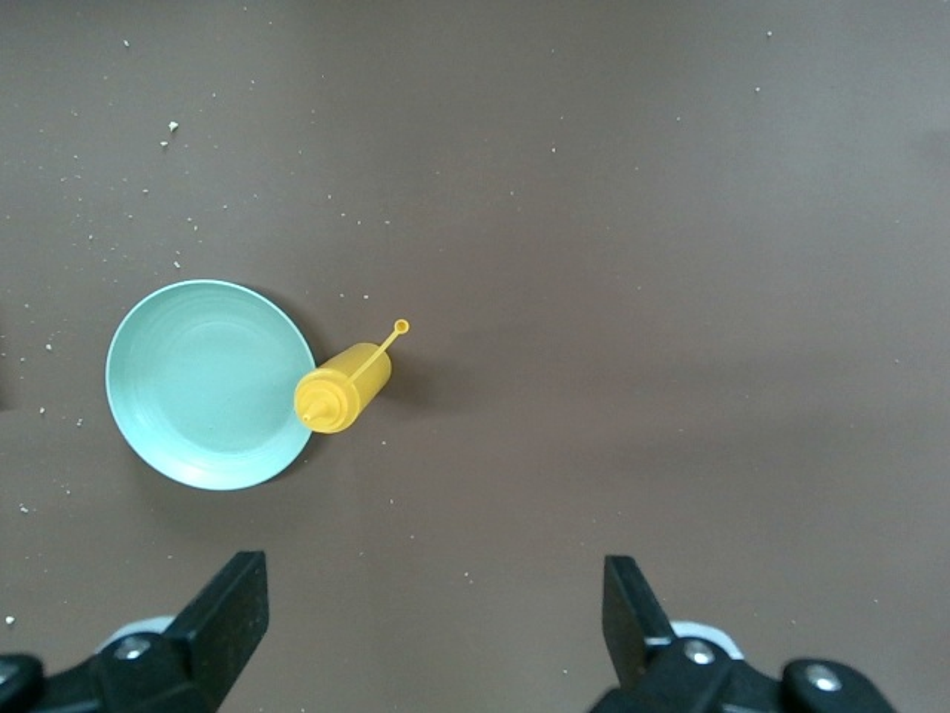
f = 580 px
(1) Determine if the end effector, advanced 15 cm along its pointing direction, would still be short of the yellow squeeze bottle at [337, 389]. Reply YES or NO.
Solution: YES
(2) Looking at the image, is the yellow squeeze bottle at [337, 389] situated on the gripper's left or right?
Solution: left
